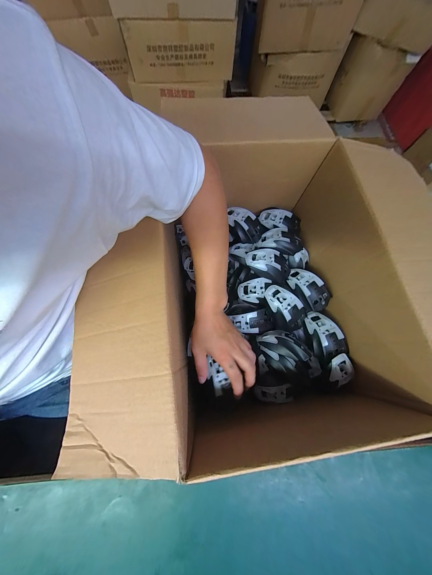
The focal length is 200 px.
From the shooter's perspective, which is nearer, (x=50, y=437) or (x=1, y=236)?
(x=1, y=236)

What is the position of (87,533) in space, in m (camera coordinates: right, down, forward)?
(-0.164, 0.313, 0.249)

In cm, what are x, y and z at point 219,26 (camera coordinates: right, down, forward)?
(1.4, -108.0, 80.9)

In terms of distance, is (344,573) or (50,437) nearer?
(344,573)

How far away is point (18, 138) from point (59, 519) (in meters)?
0.426

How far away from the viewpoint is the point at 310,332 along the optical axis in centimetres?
44.0

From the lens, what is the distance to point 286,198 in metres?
0.523

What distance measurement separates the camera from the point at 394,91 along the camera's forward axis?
1.196m

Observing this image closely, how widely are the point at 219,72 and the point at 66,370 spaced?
1403mm

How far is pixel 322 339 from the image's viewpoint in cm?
42.7

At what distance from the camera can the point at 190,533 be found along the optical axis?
25.0 cm

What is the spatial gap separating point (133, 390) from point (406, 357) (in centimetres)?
40.9

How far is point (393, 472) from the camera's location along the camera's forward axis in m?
0.288

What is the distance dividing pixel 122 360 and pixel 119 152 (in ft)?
0.811

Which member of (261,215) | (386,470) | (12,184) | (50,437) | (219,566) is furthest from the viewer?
(261,215)

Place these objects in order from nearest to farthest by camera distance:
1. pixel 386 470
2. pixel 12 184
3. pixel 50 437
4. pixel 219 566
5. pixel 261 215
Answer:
1. pixel 12 184
2. pixel 219 566
3. pixel 386 470
4. pixel 50 437
5. pixel 261 215

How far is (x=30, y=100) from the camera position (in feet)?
0.376

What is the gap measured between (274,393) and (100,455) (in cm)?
31.8

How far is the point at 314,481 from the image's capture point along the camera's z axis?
0.278 m

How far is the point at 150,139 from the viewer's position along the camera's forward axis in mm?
197

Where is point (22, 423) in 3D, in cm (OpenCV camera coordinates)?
(-36.2, 25.4, 36.6)

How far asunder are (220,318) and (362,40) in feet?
5.483

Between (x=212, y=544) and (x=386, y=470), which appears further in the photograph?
(x=386, y=470)
